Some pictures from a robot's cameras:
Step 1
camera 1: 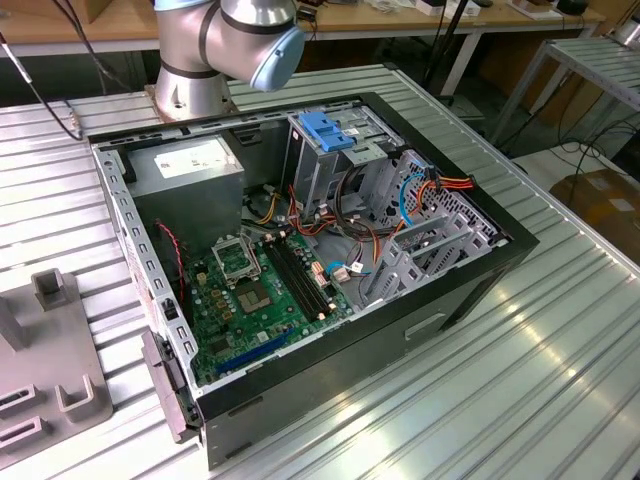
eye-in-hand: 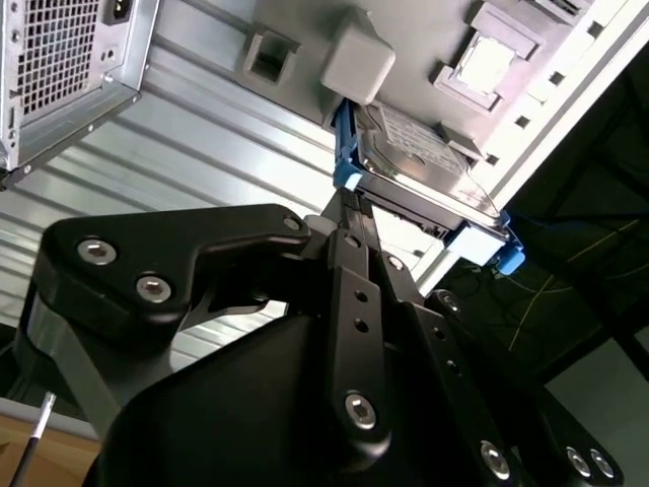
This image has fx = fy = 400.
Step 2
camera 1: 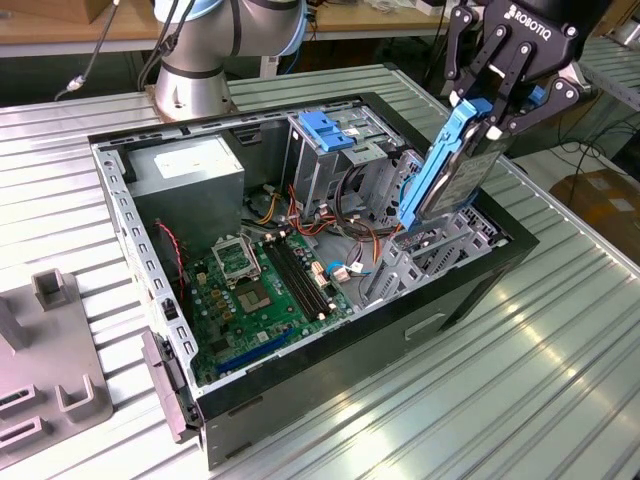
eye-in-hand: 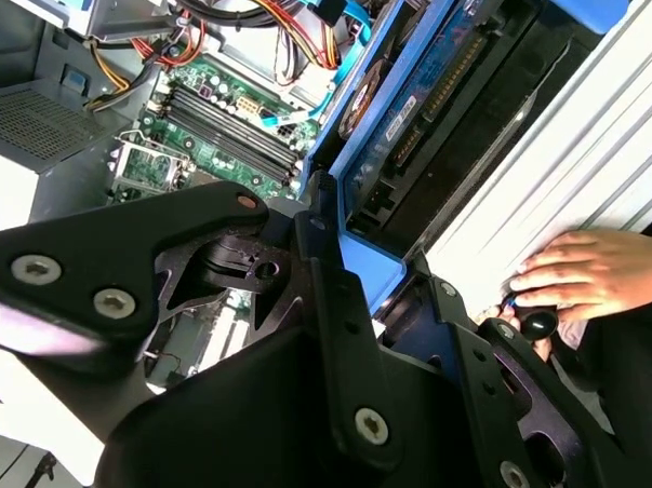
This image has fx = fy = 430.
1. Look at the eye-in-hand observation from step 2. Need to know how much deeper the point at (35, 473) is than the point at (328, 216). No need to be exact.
The gap is 1000 millimeters.
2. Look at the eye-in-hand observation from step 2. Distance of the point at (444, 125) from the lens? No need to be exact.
It's about 123 millimeters away.
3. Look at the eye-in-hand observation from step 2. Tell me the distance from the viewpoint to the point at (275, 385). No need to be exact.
Depth: 72 millimeters.
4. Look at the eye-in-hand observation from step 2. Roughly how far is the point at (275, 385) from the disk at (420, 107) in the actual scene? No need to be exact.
That's roughly 89 millimeters.
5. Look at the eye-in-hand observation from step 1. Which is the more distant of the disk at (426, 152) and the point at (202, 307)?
I'd go with the disk at (426, 152).
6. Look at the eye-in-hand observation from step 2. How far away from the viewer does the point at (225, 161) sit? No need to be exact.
Roughly 433 millimeters from the viewpoint.
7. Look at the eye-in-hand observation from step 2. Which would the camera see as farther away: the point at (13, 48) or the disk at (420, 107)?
It would be the point at (13, 48).
